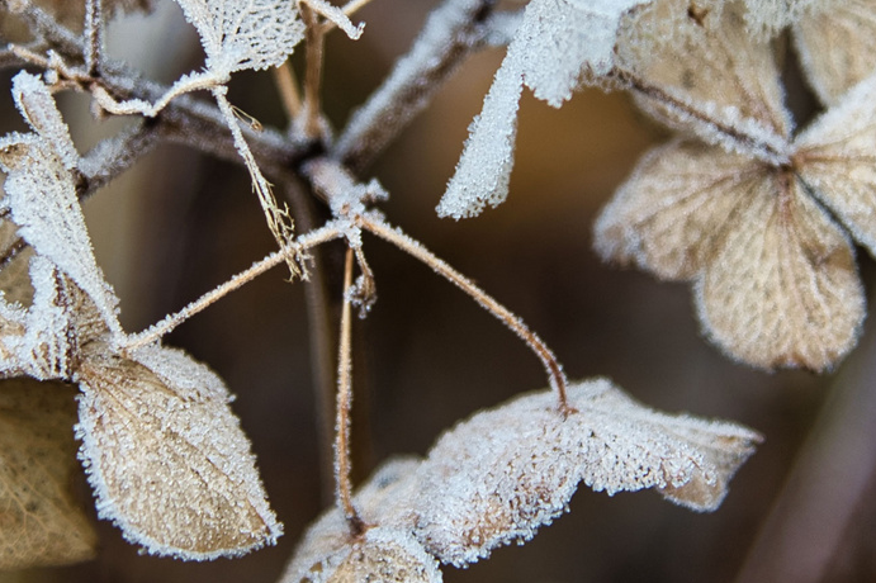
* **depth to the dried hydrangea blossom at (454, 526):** 11 cm.
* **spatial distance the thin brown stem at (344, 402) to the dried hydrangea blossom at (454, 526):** 1 cm.
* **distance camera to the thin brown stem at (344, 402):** 12 cm.
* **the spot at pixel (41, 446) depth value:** 13 cm.
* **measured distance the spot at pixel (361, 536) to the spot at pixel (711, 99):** 4 cm.
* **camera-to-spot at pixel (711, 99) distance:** 13 cm.
